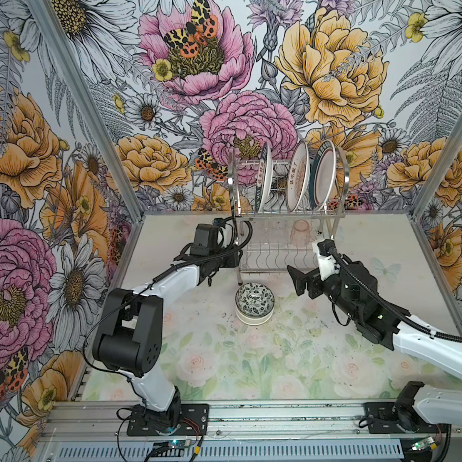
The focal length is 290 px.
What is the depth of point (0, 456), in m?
0.622
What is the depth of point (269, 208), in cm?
129.6
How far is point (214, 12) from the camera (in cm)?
76.7
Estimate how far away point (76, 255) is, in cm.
87.9
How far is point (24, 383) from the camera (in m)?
0.685
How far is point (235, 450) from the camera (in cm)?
71.4
